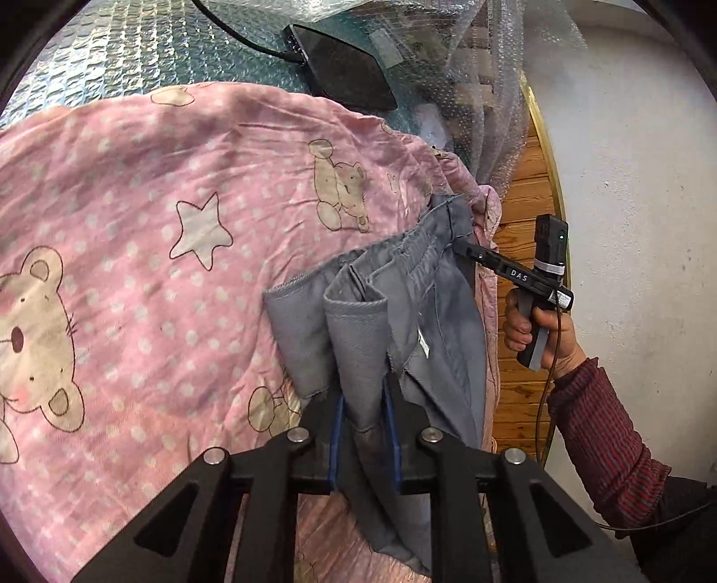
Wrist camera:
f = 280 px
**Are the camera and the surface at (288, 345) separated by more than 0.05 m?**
yes

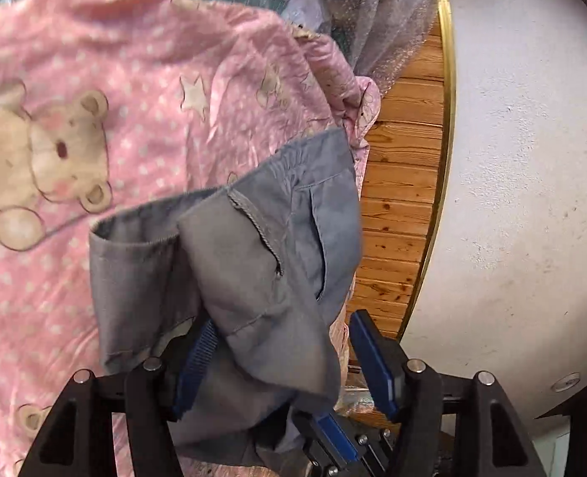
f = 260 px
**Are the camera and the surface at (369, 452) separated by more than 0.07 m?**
yes

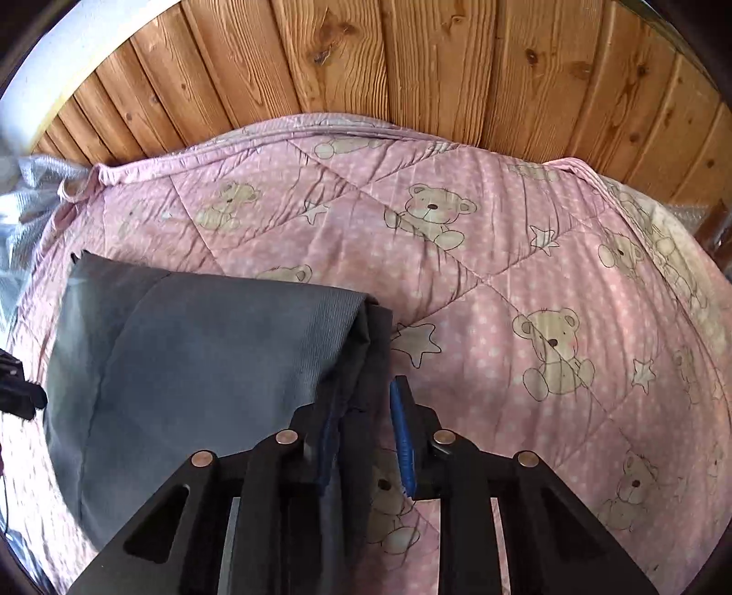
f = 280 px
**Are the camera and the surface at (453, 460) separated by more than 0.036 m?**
yes

